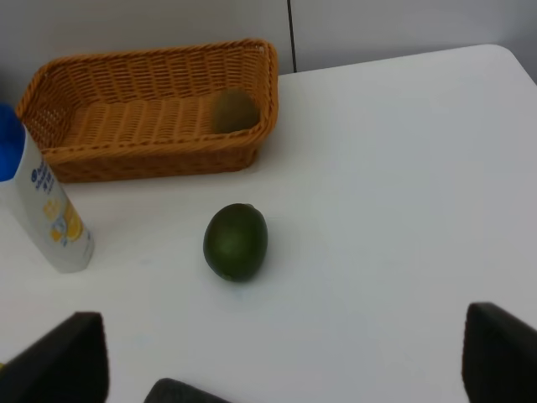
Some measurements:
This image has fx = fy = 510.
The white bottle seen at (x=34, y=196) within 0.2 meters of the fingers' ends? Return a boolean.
False
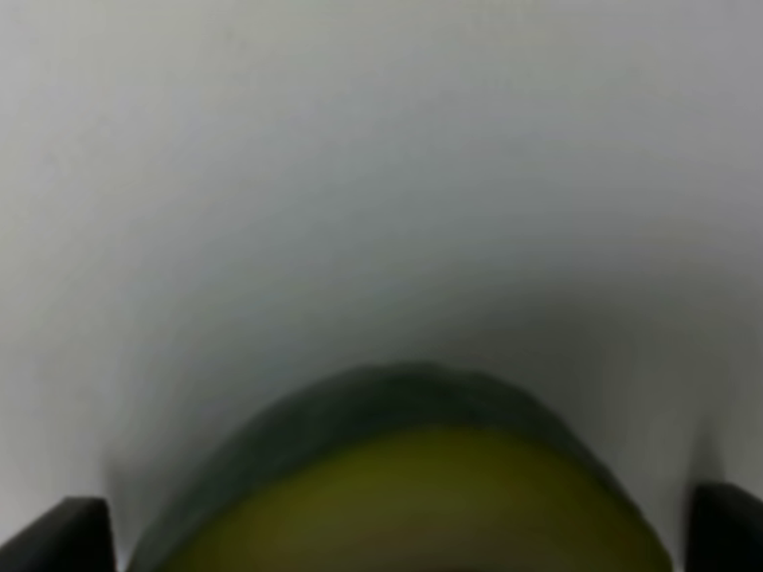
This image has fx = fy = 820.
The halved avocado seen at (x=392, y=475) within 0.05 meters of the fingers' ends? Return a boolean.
True
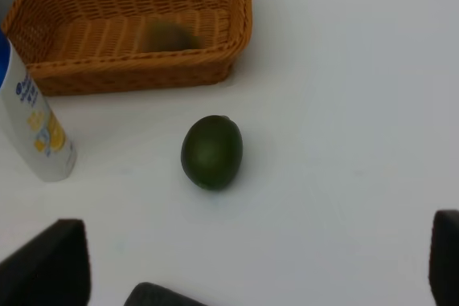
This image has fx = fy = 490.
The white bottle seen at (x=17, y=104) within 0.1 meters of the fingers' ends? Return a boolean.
False
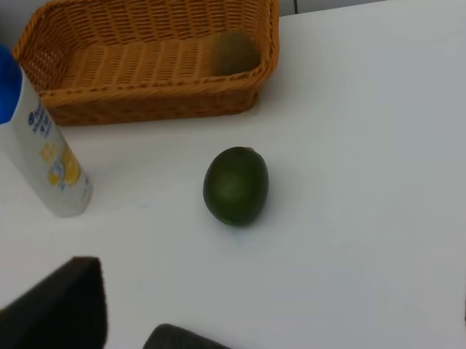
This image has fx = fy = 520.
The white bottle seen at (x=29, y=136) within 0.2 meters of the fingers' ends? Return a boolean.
False
